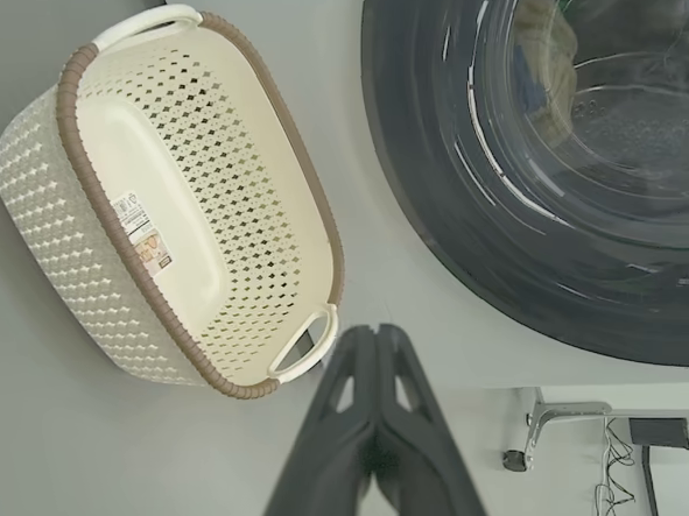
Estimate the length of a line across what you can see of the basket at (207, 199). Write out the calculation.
Actual span ~ 23.8 cm
Opposite edges: (54, 285), (303, 147)
Apparent span = sqrt((303 - 54)**2 + (285 - 147)**2) = 285 px
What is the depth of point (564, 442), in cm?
178.3
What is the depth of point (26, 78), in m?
0.46
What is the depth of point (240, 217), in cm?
57.1
